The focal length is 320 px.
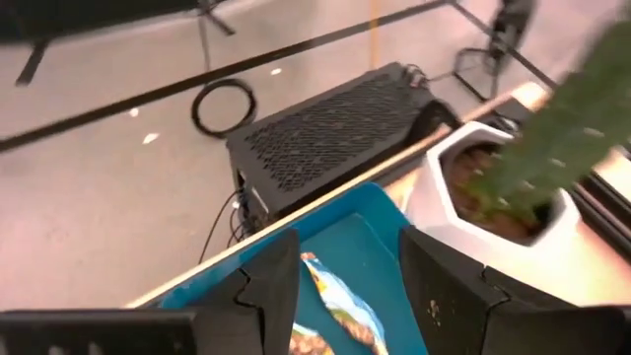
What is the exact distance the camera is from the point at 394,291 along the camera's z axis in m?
0.373

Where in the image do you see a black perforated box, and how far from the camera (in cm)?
(335,128), 82.8 cm

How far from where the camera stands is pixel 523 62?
2.016 metres

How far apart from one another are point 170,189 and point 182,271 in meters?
0.341

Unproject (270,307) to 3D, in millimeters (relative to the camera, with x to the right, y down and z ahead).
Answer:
(-10, 26, 66)

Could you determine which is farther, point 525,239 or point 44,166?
point 44,166

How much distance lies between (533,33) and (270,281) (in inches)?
110.07

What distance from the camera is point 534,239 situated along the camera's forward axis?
286 millimetres

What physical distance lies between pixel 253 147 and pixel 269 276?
0.717 metres

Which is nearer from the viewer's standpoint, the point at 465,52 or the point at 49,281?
the point at 49,281

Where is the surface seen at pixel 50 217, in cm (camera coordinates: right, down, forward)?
(-98.8, 13.6, 116.6)

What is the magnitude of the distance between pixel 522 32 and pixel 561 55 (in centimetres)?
86.0

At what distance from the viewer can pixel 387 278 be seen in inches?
14.94

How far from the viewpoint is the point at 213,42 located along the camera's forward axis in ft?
5.683

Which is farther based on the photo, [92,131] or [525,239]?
[92,131]

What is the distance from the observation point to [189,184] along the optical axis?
4.267ft

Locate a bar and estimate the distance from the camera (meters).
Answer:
[330,295], 0.336 meters

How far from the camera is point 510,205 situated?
283 mm

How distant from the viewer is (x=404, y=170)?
1.475 feet
